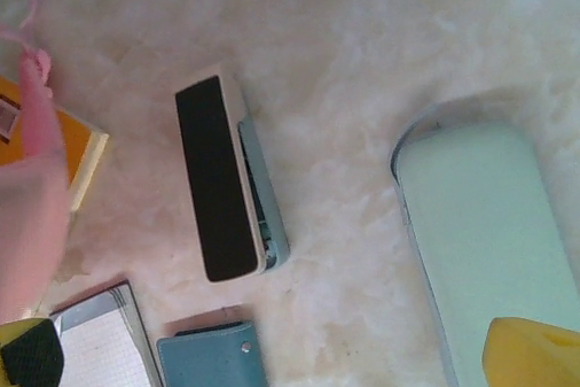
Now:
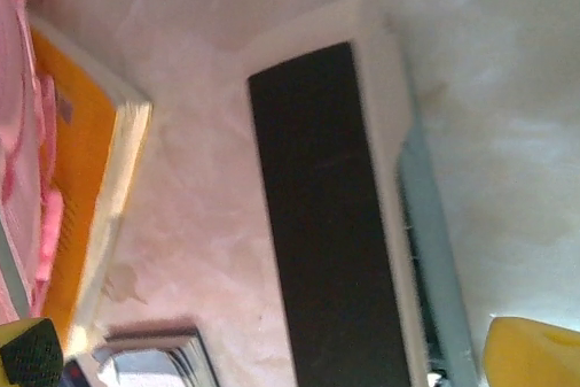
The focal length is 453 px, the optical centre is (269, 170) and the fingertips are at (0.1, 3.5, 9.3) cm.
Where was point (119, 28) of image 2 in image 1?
[92, 94]
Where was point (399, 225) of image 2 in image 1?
[241, 157]
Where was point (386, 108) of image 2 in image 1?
[233, 103]
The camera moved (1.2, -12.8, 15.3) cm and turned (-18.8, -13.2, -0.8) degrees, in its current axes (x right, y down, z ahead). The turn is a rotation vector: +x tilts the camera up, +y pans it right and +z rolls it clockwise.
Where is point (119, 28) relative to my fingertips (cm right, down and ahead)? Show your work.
Match in image 1: (92, 94)
Lens distortion: small
With the camera's turn undone = (92, 94) rotated by (18.8, 13.2, 0.8) degrees = (194, -66)
Disparity in y = -66 − 28 = -94 px
Pixels from centre = -66 − 170 = -236 px
Depth = (focal length × move down − pixels from centre × move ahead) / disparity = (453 × (-12.8) − (-236) × 15.3) / (-94) = (-5798.4 − (-3610.8)) / (-94) = -2187.6 / (-94) = 23.3 cm
Right of the camera = (x − centre x) × depth / focal length = (119 − 269) × 23.3 / 453 = -7.7 cm
Down from the camera = (y − centre y) × depth / focal length = (28 − 170) × 23.3 / 453 = -7.3 cm
Offset = (right, down, depth) − fingertips = (-7.7, -7.3, 23.3) − (0.1, 3.5, 9.3) = (-7.8, -10.8, 14.0) cm
Would the fingertips close on that exact spot? no
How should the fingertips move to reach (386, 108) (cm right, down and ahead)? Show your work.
Match in image 1: (233, 103)
Lens distortion: small
With the camera's turn undone = (233, 103) rotated by (18.8, 13.2, 0.8) degrees = (343, -65)
Disparity in y = -65 − 108 = -173 px
Pixels from centre = -65 − 170 = -235 px
Depth = (focal length × move down − pixels from centre × move ahead) / disparity = (453 × (-12.8) − (-235) × 15.3) / (-173) = (-5798.4 − (-3595.5)) / (-173) = -2202.9 / (-173) = 12.7 cm
Right of the camera = (x − centre x) × depth / focal length = (386 − 269) × 12.7 / 453 = 3.3 cm
Down from the camera = (y − centre y) × depth / focal length = (108 − 170) × 12.7 / 453 = -1.7 cm
Offset = (right, down, depth) − fingertips = (3.3, -1.7, 12.7) − (0.1, 3.5, 9.3) = (3.2, -5.2, 3.4) cm
Would the fingertips close on that exact spot? no
